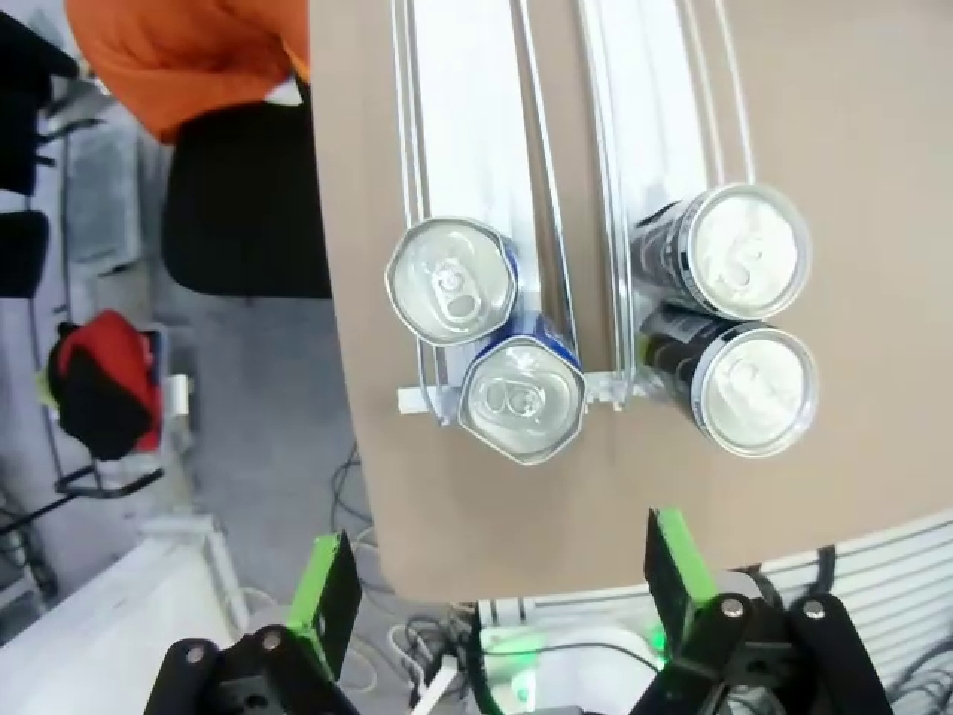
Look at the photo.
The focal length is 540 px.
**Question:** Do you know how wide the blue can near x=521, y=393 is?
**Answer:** Around 5 centimetres

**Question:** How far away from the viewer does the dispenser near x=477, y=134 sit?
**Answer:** Around 32 centimetres

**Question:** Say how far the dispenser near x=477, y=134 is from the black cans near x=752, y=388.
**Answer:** Around 23 centimetres

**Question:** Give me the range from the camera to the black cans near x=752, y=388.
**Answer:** Around 20 centimetres

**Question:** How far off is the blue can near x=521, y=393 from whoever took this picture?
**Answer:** Around 21 centimetres

